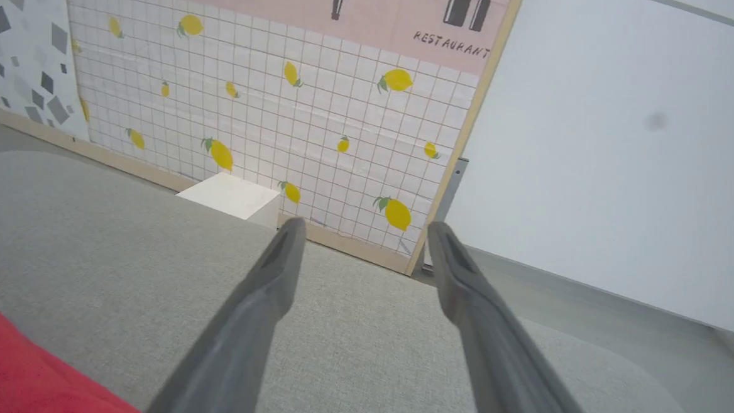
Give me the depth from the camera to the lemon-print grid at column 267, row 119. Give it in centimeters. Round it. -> About 89 cm from the camera.
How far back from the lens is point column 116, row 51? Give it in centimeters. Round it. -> The camera is 90 cm from point column 116, row 51.
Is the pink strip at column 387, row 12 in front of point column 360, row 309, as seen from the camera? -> nope
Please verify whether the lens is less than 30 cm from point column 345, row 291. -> nope
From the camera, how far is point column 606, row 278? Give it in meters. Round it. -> Roughly 1.04 m from the viewpoint.
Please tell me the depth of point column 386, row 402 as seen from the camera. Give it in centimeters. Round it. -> About 27 cm from the camera.
